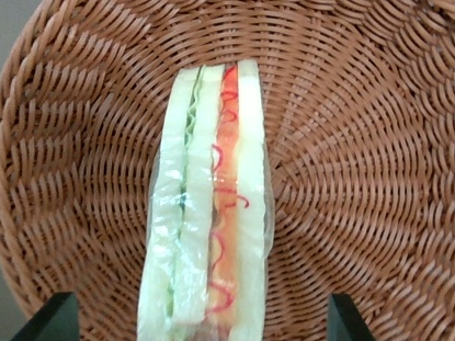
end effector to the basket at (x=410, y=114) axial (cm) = 10.6
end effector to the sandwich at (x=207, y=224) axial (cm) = 1.9
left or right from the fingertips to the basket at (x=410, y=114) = right
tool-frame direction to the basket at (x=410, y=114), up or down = up
